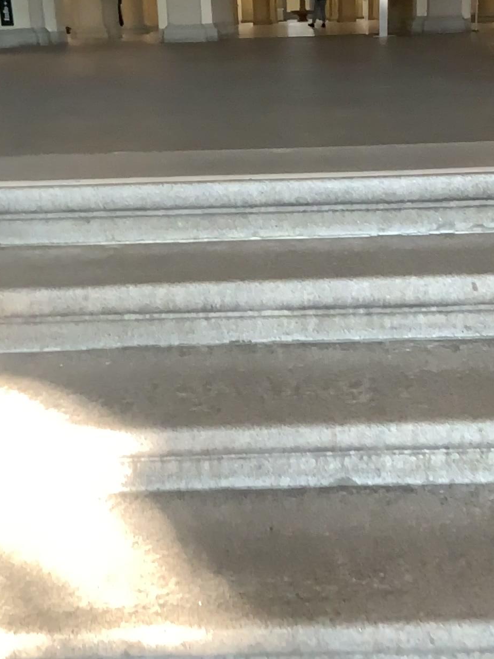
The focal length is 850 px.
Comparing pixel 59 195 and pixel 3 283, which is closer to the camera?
pixel 3 283

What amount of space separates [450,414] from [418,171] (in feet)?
2.29

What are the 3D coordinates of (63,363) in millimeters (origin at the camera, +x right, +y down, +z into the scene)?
(-354, 63, 1682)

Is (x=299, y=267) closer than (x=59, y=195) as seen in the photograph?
Yes

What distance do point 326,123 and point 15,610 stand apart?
187 cm

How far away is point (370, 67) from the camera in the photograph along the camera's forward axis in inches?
170

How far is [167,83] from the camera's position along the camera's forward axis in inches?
157

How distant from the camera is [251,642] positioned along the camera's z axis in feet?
3.97

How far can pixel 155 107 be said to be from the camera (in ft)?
10.6

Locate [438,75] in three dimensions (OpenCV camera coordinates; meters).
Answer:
(0.90, -1.19, 3.88)

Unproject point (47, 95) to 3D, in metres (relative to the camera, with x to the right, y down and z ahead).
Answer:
(-0.88, -1.03, 3.74)

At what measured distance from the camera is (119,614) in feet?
4.13

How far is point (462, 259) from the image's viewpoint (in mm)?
1736

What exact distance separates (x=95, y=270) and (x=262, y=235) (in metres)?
0.39

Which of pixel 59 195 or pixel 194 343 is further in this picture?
pixel 59 195

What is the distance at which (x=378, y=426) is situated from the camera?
1.44m

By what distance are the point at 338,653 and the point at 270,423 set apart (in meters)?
0.37

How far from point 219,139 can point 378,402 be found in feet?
4.05

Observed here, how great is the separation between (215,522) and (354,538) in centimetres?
23

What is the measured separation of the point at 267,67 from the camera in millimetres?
4439

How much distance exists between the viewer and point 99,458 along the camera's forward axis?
1544 mm
